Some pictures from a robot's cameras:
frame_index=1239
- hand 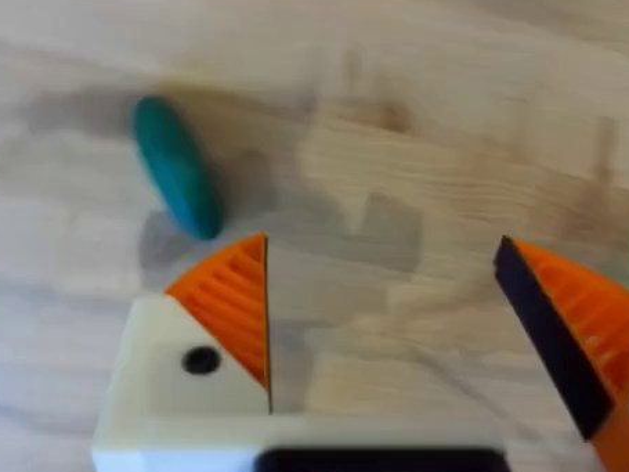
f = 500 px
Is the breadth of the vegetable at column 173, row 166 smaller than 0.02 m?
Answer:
no
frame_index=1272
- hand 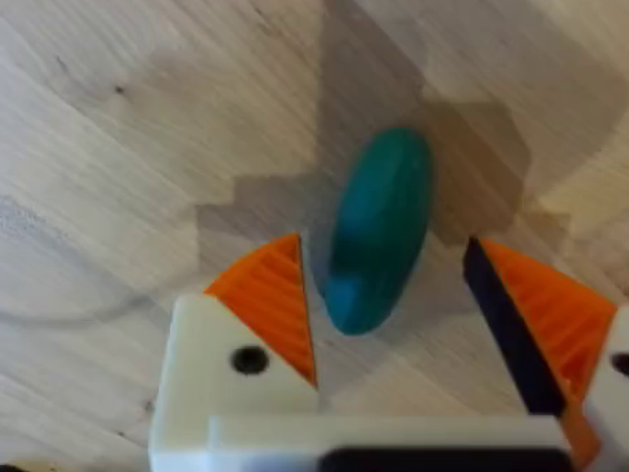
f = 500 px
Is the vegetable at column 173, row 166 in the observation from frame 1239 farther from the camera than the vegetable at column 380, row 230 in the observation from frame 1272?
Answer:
yes
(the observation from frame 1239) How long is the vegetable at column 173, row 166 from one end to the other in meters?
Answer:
0.088
